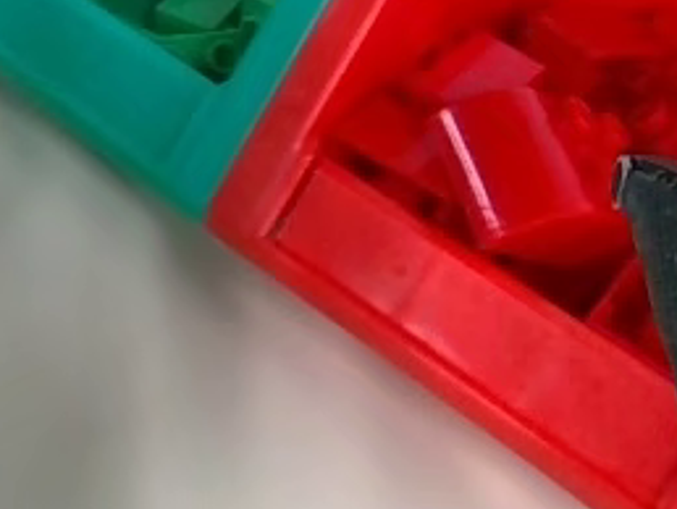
please estimate depth for point (93, 282)
Answer: 0.246 m
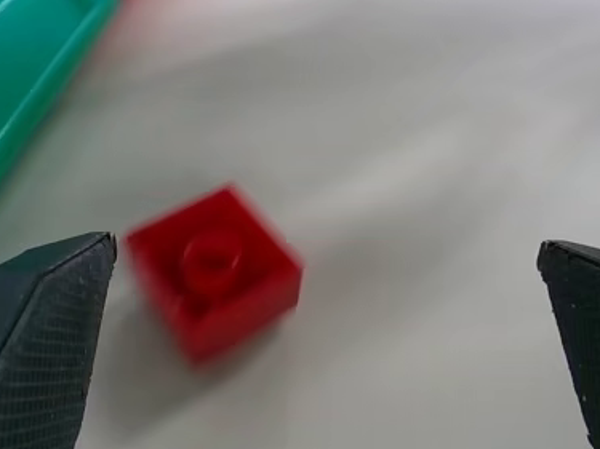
please estimate depth for point (74, 416)
Answer: 0.082 m
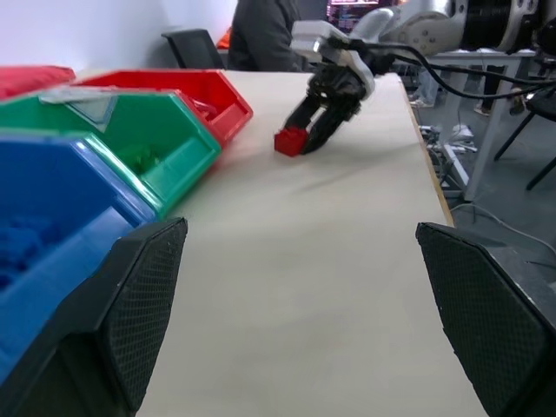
please estimate depth for point (42, 303)
Answer: 0.144 m
